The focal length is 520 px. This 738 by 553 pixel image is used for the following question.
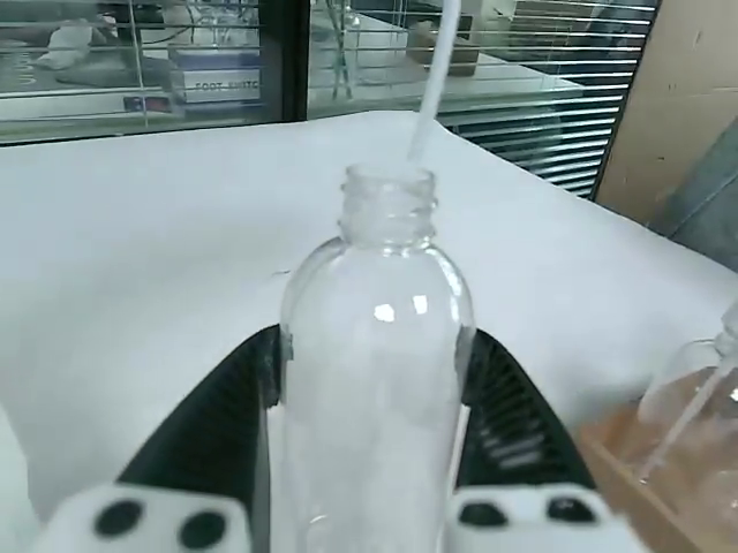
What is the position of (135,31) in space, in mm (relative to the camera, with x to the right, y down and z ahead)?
(-276, -276, 587)

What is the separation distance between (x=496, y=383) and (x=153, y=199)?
0.389 meters

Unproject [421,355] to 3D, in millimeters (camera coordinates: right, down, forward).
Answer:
(9, 18, 117)

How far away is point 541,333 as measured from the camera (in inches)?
13.59

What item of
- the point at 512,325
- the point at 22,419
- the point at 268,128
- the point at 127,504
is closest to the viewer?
the point at 127,504

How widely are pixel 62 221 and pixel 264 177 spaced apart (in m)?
0.169

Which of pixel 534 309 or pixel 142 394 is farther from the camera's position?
pixel 534 309

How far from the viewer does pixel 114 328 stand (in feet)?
0.980

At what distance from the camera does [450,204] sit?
0.488 meters

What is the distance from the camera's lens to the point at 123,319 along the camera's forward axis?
0.306m

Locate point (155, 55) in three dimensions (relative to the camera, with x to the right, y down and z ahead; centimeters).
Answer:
(-26.2, -25.7, 60.6)

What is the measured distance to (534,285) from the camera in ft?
1.290

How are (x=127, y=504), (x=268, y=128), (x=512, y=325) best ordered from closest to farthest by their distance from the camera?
(x=127, y=504)
(x=512, y=325)
(x=268, y=128)

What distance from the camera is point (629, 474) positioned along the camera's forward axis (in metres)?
0.197

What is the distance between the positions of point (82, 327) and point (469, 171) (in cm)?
39.9

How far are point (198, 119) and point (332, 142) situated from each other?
0.628 feet

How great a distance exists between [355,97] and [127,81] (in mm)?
292

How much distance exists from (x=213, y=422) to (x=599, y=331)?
316 millimetres

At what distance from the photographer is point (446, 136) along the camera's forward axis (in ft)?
2.113

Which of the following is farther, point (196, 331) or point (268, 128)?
point (268, 128)

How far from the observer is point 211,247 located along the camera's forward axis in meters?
0.378

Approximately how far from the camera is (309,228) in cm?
41.8

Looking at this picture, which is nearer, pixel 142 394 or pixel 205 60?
pixel 142 394
